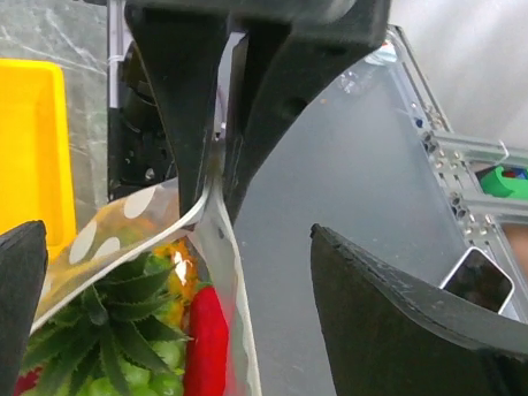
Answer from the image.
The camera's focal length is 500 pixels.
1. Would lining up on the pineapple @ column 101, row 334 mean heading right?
No.
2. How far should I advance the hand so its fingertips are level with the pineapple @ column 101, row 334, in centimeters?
1.0 cm.
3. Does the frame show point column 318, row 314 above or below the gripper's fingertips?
Below.
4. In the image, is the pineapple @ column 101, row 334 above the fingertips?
No.
